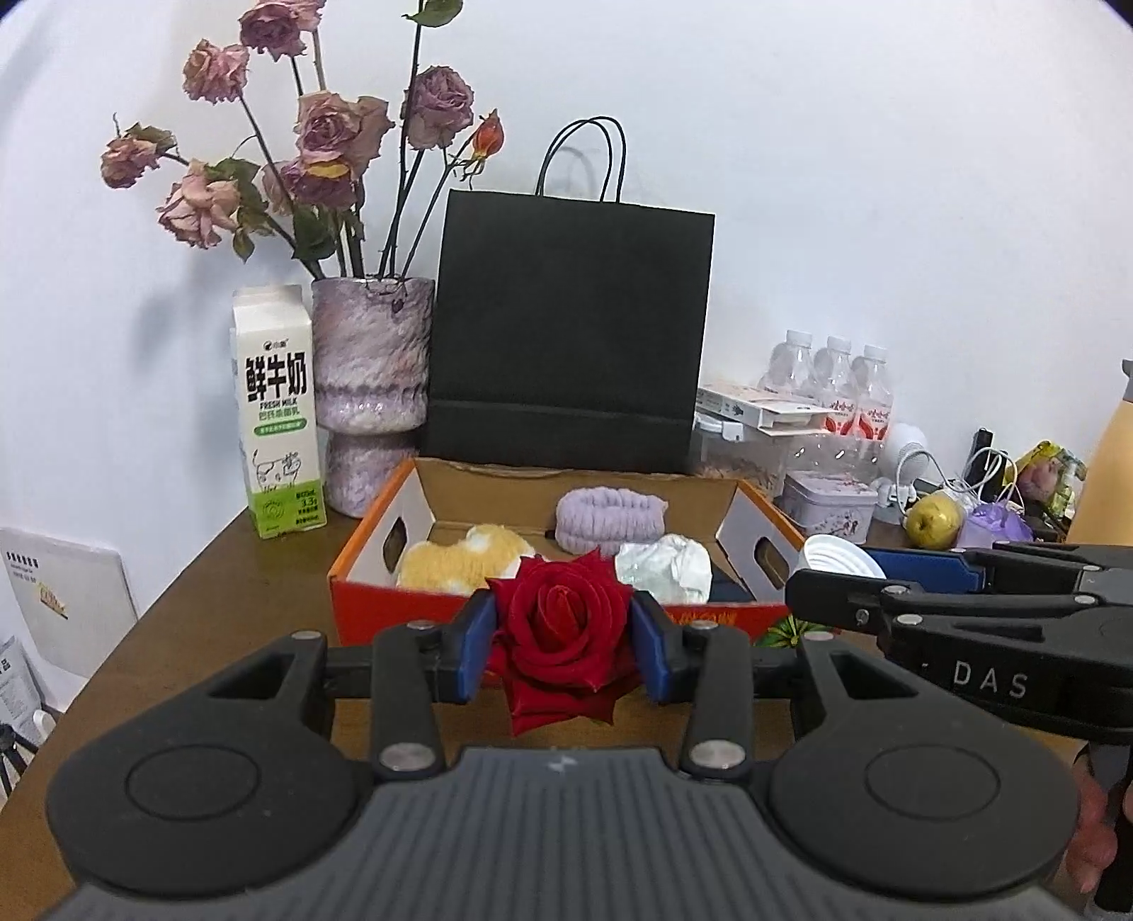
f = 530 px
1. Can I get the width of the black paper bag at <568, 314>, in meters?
0.25 meters
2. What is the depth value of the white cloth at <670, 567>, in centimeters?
37 centimeters
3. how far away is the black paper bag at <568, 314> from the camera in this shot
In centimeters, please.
47 centimeters
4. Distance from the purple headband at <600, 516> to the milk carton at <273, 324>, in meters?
0.34 meters
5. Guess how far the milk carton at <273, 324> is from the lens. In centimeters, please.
40 centimeters
